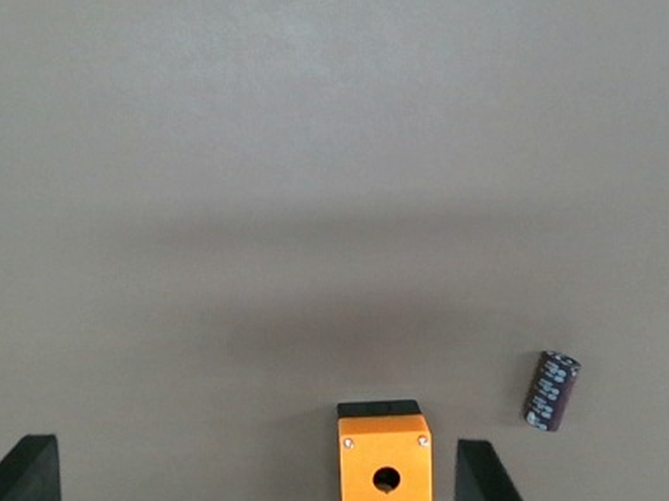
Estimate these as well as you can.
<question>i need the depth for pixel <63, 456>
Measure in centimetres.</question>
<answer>59.9 centimetres</answer>
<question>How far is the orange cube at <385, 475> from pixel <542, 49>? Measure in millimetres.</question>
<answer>369 millimetres</answer>
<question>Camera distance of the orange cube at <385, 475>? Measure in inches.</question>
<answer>21.9 inches</answer>
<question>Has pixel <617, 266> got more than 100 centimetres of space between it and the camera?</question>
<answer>no</answer>
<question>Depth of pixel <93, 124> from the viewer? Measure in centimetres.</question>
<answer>54.5 centimetres</answer>
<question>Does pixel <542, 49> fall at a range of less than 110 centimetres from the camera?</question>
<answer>yes</answer>
